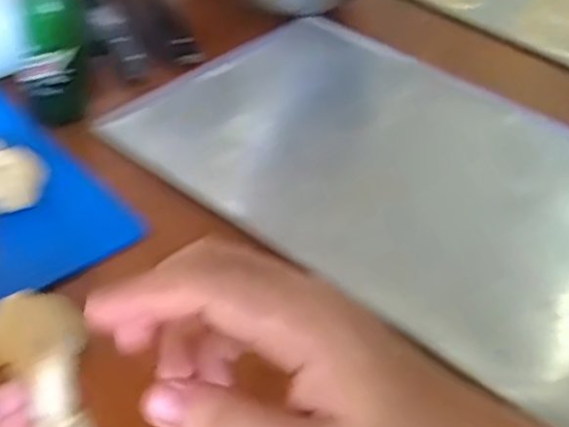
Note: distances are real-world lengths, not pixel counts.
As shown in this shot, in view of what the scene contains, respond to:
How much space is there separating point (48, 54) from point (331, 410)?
1.337ft

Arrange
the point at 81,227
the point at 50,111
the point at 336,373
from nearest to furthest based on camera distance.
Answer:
the point at 336,373 < the point at 81,227 < the point at 50,111

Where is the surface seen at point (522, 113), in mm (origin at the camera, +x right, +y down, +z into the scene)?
(220, -95, 697)

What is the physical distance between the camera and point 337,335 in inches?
9.72

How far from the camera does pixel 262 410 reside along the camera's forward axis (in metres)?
0.242

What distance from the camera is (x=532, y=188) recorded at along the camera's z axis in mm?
694

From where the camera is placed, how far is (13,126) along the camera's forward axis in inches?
22.14

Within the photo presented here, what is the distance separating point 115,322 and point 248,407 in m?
0.054

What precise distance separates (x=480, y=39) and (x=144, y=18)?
0.410 metres

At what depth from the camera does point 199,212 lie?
0.524 metres

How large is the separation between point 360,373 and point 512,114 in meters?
0.511

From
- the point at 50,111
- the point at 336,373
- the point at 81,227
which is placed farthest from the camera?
the point at 50,111

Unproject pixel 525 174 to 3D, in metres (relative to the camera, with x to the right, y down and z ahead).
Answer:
(0.220, -0.037, 0.695)

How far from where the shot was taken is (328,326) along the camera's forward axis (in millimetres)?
246

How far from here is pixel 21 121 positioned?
1.861 ft

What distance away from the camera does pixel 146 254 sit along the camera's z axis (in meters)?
0.488

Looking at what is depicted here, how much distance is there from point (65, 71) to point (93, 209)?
0.424 feet

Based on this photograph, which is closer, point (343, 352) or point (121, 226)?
point (343, 352)

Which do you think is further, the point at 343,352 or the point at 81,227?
the point at 81,227

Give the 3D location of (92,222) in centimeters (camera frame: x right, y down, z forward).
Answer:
(-13.7, 0.7, 48.9)

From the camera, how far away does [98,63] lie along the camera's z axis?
697 mm

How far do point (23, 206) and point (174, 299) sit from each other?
0.279 metres
